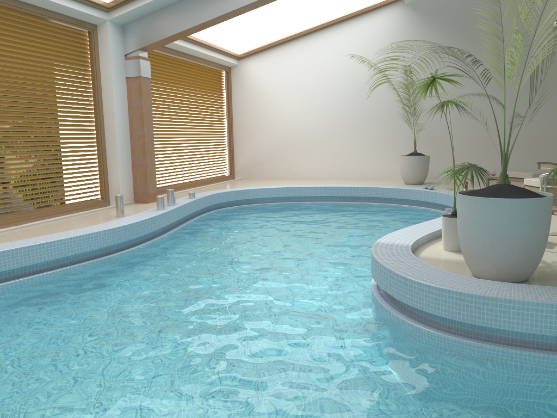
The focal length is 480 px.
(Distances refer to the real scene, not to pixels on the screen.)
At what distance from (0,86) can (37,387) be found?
525 cm

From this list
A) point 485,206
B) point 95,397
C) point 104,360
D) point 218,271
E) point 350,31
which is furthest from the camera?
point 350,31

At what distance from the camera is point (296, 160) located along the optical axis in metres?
12.7

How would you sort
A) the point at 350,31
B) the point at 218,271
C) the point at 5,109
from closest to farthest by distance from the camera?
the point at 218,271, the point at 5,109, the point at 350,31

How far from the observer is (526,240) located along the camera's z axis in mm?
3381

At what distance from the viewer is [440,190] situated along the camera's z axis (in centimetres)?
883

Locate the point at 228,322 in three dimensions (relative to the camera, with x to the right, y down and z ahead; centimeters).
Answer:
(-37, 85, 360)

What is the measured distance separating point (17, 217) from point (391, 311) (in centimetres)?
529

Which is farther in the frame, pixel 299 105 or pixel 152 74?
pixel 299 105

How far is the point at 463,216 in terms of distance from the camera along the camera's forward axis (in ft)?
11.9

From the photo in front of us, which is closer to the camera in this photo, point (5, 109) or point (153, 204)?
point (5, 109)

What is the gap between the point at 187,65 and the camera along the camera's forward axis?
1129cm

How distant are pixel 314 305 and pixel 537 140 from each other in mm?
9175

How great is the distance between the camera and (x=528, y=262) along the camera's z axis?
3445 millimetres

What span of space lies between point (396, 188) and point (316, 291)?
5686mm

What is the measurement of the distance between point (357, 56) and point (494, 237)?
367 inches

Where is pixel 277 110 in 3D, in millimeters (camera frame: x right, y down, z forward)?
(-21, -2600, 12706)

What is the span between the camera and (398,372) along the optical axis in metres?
2.78

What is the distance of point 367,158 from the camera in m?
12.1

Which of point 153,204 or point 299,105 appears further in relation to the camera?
point 299,105

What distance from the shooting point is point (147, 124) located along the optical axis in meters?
8.46

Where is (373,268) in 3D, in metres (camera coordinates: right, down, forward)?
(0.82, 0.50, 4.12)

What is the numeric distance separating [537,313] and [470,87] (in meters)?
9.36
